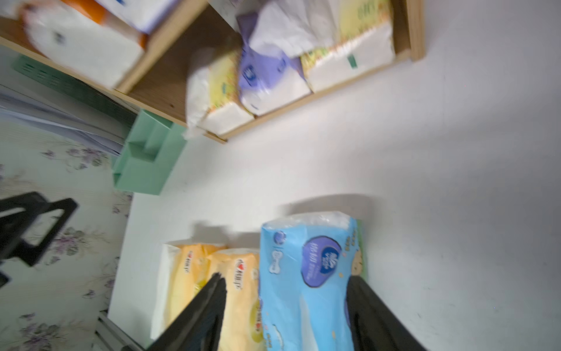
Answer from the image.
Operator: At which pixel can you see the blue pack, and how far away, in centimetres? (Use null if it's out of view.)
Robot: [310, 273], 18.4 cm
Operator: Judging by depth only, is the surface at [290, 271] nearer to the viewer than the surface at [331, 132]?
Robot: Yep.
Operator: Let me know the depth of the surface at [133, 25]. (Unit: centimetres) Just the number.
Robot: 17.2
